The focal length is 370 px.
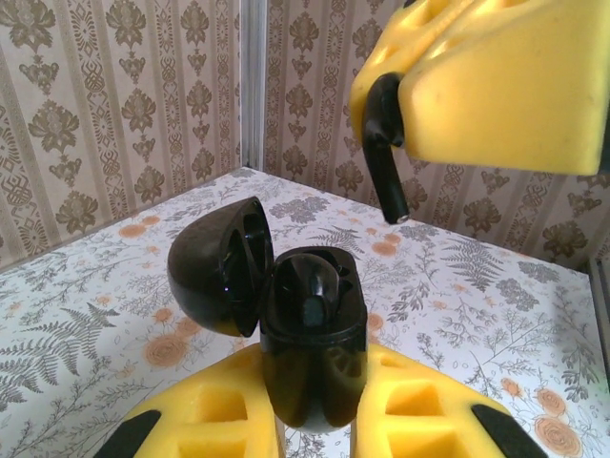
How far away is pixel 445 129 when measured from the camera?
69 millimetres

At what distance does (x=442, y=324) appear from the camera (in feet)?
1.547

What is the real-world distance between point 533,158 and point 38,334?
492 mm

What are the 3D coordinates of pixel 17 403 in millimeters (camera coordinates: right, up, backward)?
(-265, -158, -335)

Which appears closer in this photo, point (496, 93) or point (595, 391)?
point (496, 93)

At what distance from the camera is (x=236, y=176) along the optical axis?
0.820 meters

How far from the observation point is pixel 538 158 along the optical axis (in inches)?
2.71

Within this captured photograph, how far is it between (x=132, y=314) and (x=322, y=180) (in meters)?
0.532

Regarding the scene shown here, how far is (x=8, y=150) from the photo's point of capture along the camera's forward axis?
483mm

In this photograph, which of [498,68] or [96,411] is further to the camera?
[96,411]

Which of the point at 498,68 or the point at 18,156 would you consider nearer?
the point at 498,68

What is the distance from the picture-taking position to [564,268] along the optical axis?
60.6 centimetres

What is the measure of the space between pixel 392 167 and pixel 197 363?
370 mm

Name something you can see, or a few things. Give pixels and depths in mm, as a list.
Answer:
- charging case (310, 329): 62 mm
- floral-patterned table (457, 286): 542 mm

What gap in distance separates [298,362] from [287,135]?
83.6 centimetres

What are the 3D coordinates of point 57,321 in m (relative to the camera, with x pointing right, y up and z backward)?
(-0.287, -0.105, -0.421)

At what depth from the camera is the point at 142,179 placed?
683 millimetres

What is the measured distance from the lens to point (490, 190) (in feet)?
2.238
